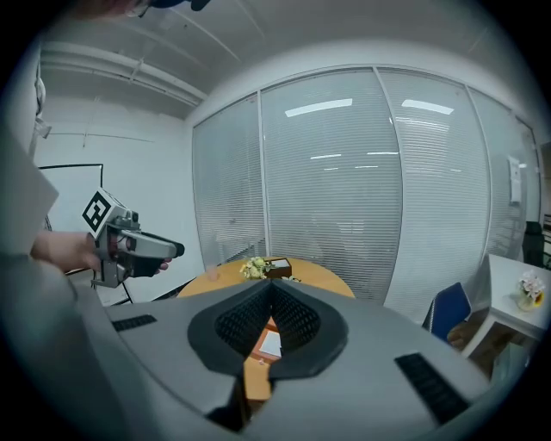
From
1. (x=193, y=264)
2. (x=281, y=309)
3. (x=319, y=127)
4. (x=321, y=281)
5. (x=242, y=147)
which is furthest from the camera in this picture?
(x=193, y=264)

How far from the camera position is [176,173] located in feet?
4.61

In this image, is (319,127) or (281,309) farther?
(319,127)

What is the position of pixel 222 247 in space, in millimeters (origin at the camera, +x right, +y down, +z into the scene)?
(-636, 363, 1492)

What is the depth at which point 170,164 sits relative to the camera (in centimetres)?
134.0

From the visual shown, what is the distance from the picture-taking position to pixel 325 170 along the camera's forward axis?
0.91 meters

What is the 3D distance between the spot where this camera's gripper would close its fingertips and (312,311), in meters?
0.05

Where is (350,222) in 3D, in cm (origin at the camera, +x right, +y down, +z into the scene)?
(56.9, 3.7, 89.7)

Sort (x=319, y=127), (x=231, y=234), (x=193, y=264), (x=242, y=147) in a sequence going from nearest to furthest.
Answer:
(x=319, y=127), (x=242, y=147), (x=231, y=234), (x=193, y=264)

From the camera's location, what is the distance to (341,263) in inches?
38.12

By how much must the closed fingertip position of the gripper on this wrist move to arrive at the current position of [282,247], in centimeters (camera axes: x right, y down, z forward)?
(7.7, 21.9, 105.4)

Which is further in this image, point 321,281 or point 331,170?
point 331,170

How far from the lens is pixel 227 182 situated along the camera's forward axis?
1.30 m

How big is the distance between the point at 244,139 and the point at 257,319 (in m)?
1.39

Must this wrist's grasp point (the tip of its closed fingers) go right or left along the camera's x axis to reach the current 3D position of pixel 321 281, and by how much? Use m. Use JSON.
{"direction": "right", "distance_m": 0.300}

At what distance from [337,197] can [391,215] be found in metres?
0.43

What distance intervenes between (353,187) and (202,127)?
183.9cm

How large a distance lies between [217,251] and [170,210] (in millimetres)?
796

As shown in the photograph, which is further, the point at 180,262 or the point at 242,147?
the point at 180,262

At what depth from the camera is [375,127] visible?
0.70 metres

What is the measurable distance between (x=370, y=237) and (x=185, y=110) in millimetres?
2831

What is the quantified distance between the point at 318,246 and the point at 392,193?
700 millimetres

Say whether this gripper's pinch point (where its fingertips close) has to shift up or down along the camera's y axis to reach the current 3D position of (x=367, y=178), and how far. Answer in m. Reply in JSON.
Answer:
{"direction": "up", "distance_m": 0.333}

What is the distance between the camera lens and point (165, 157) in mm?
1290

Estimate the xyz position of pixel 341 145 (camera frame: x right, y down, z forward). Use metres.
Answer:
(0.491, -0.538, 0.831)

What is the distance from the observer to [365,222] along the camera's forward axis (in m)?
0.85

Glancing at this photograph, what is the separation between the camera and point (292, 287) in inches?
3.60
